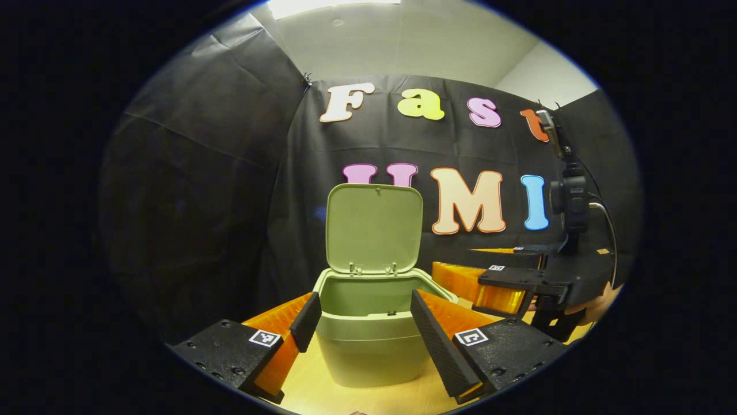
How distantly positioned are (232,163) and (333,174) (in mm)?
443

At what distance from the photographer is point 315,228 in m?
0.826

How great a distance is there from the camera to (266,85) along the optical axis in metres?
0.502

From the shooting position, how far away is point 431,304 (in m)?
0.116

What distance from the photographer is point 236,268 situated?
54.6 centimetres

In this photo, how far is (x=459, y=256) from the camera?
2.261ft

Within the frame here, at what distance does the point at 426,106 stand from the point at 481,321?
3.142ft

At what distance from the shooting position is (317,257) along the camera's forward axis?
82.8 cm

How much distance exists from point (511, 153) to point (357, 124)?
764 millimetres

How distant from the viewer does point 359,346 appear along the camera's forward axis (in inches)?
7.30

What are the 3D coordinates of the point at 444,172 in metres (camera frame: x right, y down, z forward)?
(0.318, -0.182, 0.704)

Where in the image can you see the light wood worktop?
(323, 392)

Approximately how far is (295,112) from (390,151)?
58.6 cm

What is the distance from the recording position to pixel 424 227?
71.8 centimetres

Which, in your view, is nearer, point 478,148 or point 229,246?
point 229,246

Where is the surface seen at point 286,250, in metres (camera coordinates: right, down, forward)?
(-0.399, 0.218, 0.823)

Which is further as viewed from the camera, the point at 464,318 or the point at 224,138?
the point at 224,138

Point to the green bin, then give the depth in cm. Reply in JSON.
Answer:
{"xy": [368, 339], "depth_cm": 18.5}

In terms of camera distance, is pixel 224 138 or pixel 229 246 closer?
pixel 224 138
